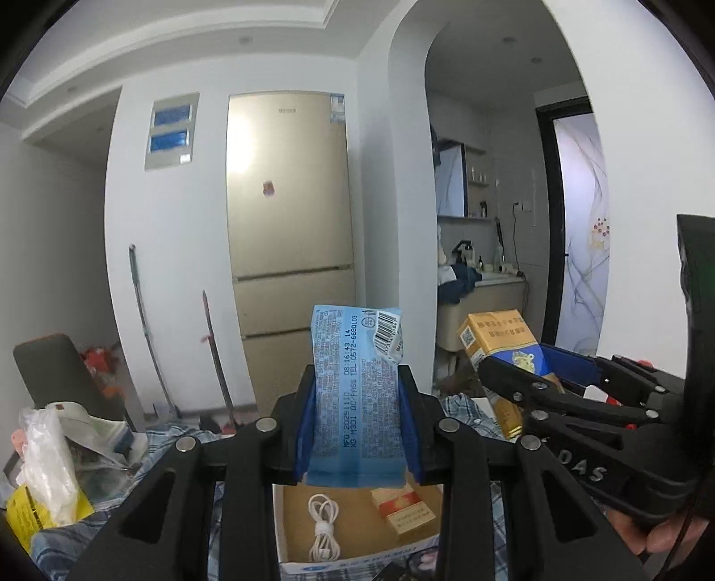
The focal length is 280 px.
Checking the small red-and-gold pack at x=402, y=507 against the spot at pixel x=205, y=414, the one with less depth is the small red-and-gold pack at x=402, y=507.
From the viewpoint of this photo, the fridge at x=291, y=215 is 1.05 m away.
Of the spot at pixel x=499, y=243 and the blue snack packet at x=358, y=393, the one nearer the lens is the blue snack packet at x=358, y=393.
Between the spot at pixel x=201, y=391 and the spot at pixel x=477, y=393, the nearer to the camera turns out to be the spot at pixel x=201, y=391.
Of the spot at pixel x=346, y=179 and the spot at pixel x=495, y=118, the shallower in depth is the spot at pixel x=346, y=179.
